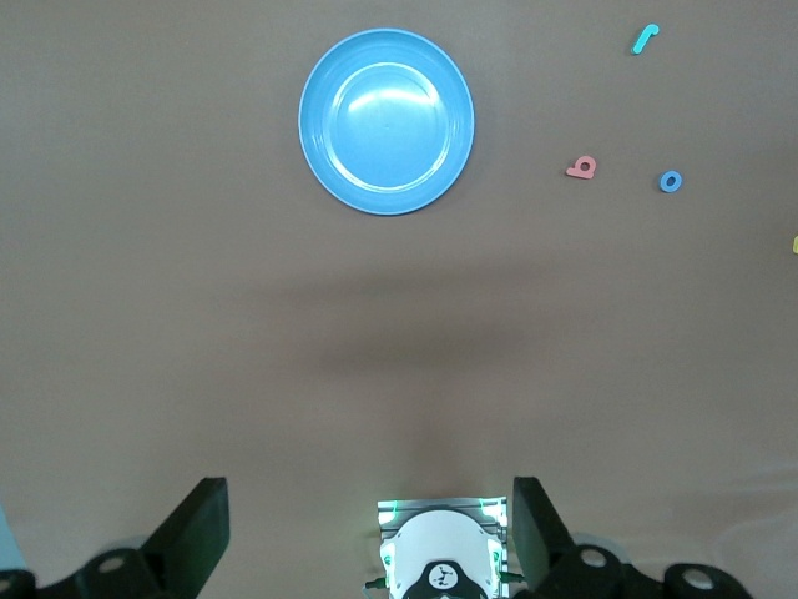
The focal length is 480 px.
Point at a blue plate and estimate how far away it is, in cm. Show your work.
Location: (387, 106)
Edges: (322, 57), (450, 185)
Span in the image = √((450 − 322)² + (185 − 57)²) = 181 px
Physical span ≈ 19.7 cm
Depth = focal length × physical span / span in the image = 480 × 19.7 / 181 = 52.2 cm
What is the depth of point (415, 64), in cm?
53.6
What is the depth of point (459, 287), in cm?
62.1
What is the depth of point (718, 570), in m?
0.096
